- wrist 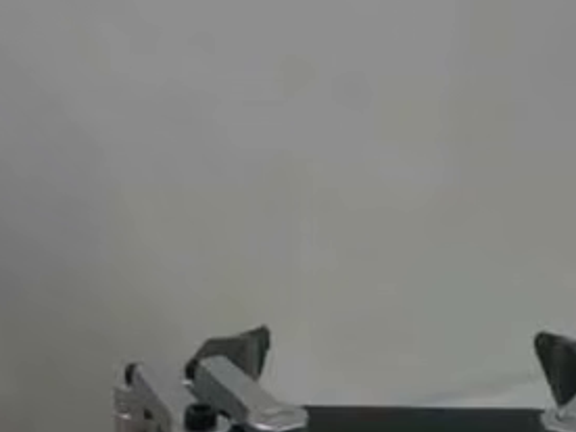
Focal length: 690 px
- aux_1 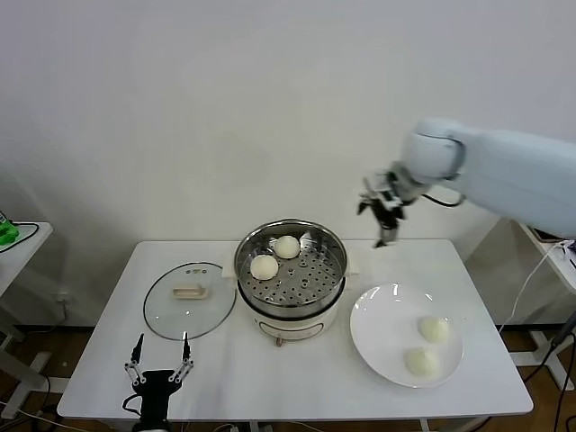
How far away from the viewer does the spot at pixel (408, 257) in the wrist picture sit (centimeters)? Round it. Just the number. 69
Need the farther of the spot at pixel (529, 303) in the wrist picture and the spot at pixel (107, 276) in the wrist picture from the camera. spot at pixel (107, 276) in the wrist picture
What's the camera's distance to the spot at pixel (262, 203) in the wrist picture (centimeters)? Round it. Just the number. 72
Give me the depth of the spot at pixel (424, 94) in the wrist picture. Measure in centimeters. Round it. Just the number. 66
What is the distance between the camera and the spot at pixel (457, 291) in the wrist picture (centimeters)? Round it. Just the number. 68
